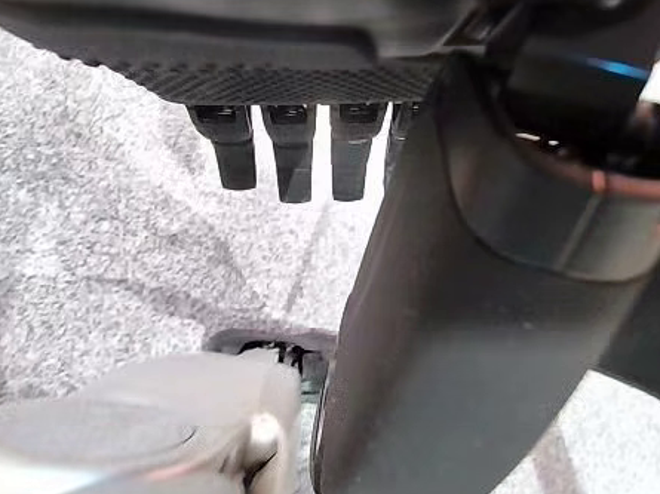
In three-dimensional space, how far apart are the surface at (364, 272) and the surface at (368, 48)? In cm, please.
4 centimetres

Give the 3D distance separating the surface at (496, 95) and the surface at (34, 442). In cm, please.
21 centimetres

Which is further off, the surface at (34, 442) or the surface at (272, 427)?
the surface at (272, 427)

